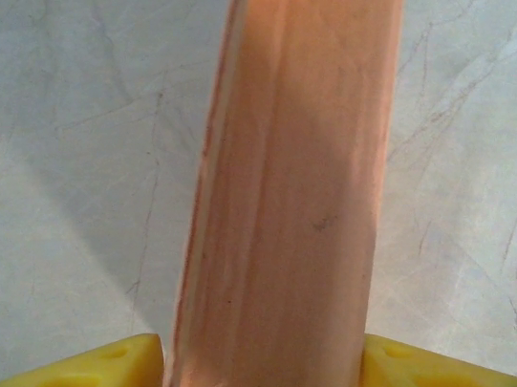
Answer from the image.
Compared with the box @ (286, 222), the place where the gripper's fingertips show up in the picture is lower.
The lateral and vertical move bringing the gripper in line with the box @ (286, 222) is 1cm right and 4cm up.
